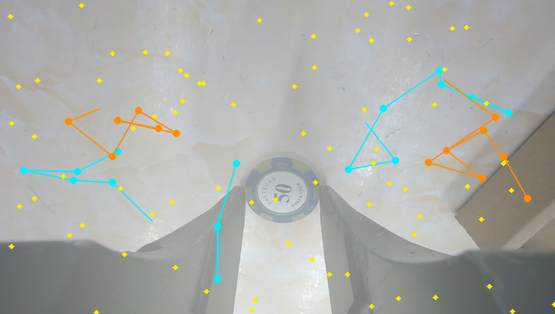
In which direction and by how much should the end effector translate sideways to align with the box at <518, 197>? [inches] Right by 4.2in.
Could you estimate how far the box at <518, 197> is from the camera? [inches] 4.9in.
